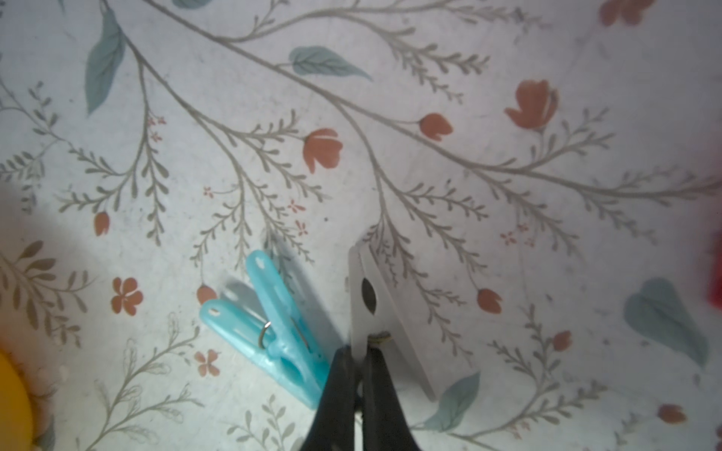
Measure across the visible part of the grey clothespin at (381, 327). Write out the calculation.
Actual size ≈ 2.3 cm
Endpoints: (350, 342), (405, 317)
Size in pixels = √((405 - 350)² + (342 - 317)²) = 60 px
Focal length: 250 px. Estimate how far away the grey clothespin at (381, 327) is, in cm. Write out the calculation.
Distance from the camera = focal length · actual size / size in pixels = 250 · 2.3 / 60 = 9.6 cm
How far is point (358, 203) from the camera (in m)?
0.095
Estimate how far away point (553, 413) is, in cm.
9.2
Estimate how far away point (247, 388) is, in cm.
10.7
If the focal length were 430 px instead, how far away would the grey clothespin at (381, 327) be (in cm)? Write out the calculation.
Distance from the camera = focal length · actual size / size in pixels = 430 · 2.3 / 60 = 16.5 cm
